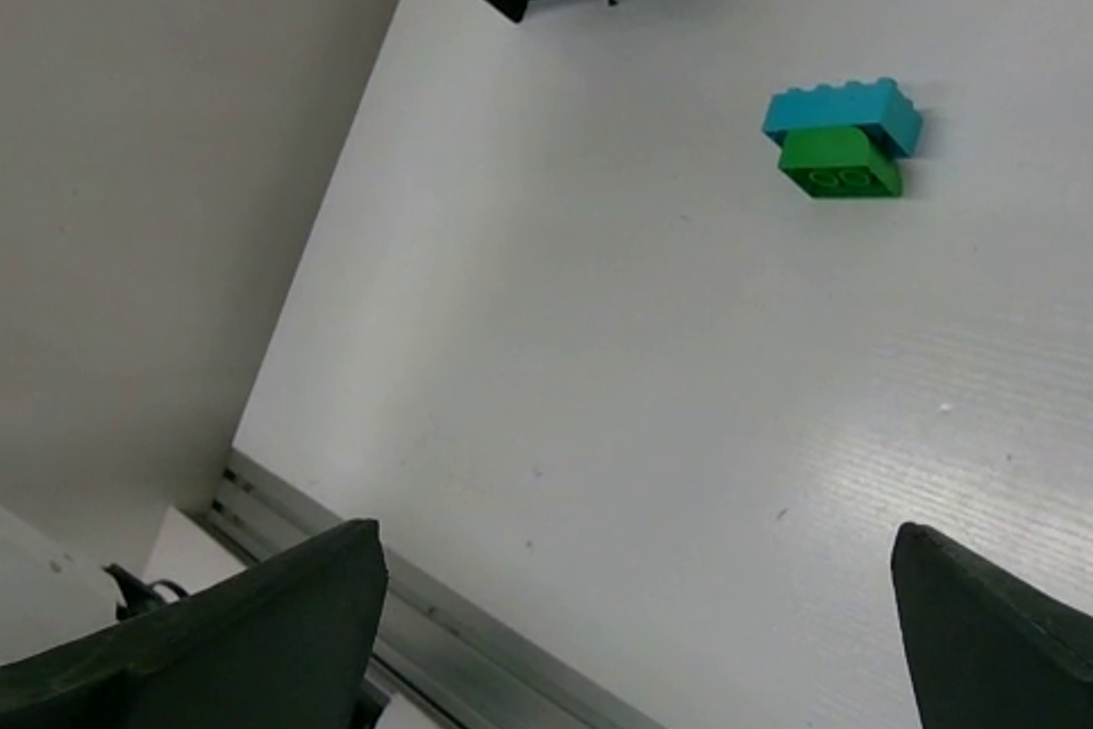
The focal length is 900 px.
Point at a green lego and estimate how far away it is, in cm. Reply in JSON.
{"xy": [835, 162], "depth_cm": 38.0}
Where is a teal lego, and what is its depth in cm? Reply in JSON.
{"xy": [873, 107], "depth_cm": 37.4}
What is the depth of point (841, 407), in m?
0.38
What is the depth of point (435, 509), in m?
0.55
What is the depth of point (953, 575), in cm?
11.7
